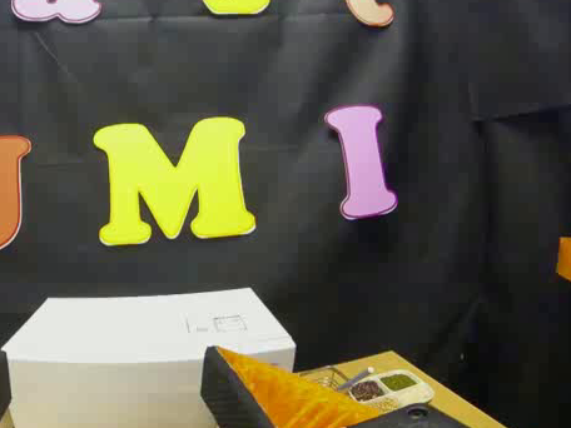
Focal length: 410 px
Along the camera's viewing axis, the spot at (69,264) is 74 centimetres out.
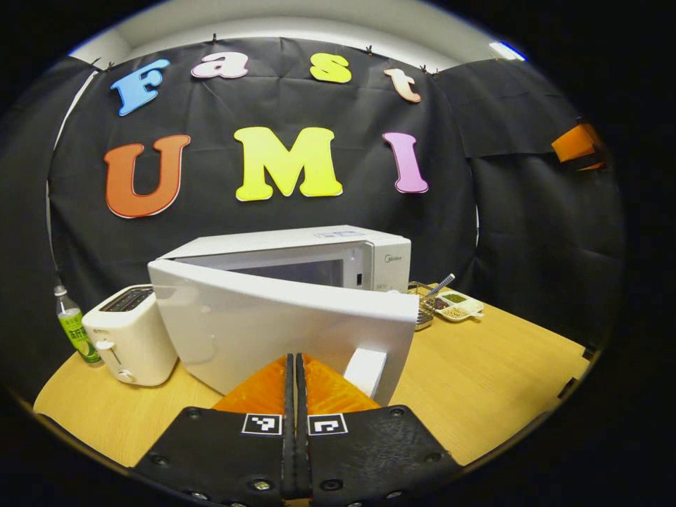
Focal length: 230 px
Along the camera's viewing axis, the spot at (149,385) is 21 centimetres out.
